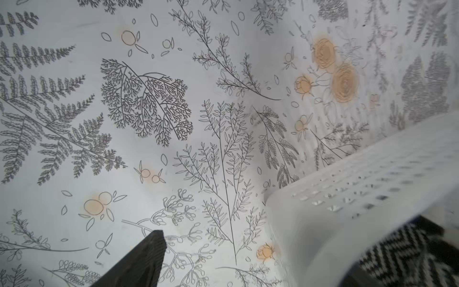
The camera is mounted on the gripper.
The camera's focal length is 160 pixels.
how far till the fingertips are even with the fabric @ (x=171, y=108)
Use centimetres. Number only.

6.8

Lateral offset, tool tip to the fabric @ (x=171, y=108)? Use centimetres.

5.0 left

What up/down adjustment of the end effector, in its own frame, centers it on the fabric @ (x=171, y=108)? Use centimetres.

5.3 up

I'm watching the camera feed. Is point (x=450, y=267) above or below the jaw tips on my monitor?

below

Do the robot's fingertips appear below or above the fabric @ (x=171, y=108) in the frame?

below

